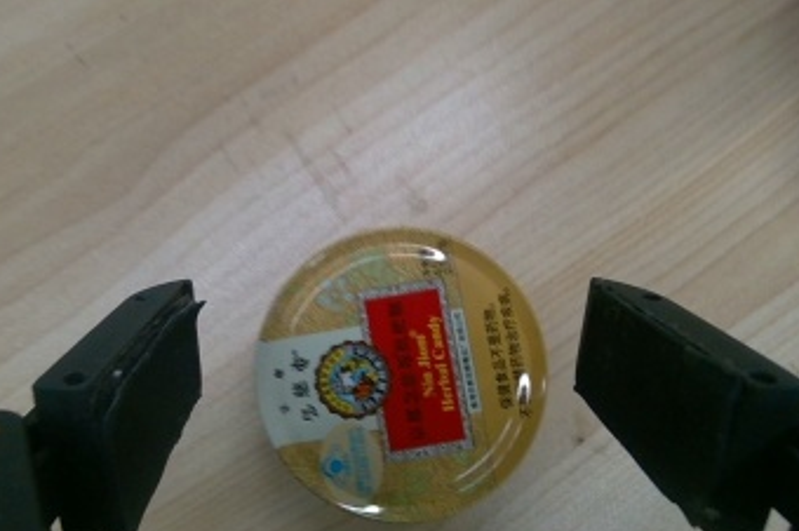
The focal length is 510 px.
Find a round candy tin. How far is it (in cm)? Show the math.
Location: (403, 367)
Opposite edges: (257, 375), (546, 375)
Apparent size = 546 - 257 = 289 px
Actual size ≈ 6.5 cm
Distance = focal length · actual size / apparent size = 510 · 6.5 / 289 = 11.5 cm
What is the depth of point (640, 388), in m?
0.080
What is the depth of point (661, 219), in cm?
14.9
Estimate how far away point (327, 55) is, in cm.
15.6
